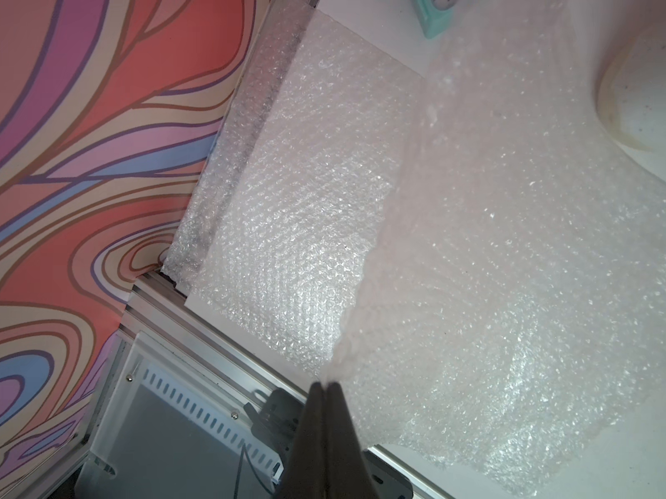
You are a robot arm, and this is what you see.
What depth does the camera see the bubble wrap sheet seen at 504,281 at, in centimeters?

27.2 centimeters or so.

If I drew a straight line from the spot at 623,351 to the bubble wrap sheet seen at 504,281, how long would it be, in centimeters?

Close to 12.4 centimeters.

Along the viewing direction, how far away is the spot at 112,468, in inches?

Roughly 15.9 inches.

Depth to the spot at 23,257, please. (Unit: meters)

0.197 meters or so.

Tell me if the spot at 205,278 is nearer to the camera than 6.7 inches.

No

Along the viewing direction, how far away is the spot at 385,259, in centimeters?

The spot at 385,259 sits about 28.4 centimeters away.

